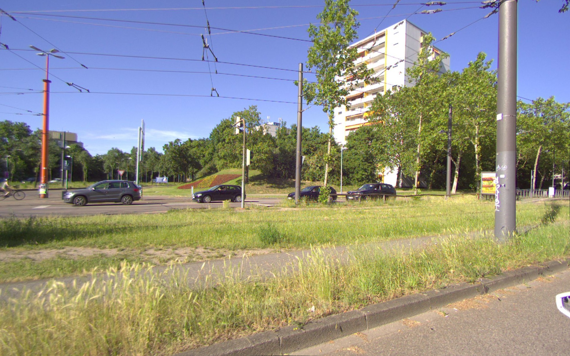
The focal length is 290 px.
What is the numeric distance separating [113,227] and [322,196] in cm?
1283

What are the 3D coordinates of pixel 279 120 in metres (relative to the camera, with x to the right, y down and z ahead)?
(-1.53, -12.08, 61.78)

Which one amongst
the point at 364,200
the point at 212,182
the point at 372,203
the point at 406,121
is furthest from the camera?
the point at 406,121

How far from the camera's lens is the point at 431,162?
203ft

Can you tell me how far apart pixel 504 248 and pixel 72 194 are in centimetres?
2189

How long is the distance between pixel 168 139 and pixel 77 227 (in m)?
50.7

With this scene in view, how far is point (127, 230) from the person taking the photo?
726cm

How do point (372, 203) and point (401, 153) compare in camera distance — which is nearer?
point (372, 203)

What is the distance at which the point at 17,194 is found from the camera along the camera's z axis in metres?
23.5

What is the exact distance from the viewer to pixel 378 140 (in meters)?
50.5

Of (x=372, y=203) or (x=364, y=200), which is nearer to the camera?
(x=372, y=203)

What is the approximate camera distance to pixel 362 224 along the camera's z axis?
816 cm

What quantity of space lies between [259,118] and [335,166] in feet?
49.4

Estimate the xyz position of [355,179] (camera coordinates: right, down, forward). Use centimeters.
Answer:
(1170, -5, 5036)

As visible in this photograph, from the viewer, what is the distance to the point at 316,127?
57468 millimetres

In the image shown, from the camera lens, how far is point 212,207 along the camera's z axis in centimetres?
1526

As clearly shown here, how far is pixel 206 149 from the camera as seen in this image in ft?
216

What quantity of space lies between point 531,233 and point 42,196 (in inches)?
1223

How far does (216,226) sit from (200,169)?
58772 millimetres

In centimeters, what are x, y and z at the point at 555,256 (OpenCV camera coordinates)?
(497, 136, 543)

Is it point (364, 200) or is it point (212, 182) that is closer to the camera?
point (364, 200)

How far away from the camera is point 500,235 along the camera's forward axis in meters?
5.95

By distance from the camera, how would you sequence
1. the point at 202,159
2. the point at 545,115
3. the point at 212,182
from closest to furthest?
the point at 545,115 < the point at 212,182 < the point at 202,159
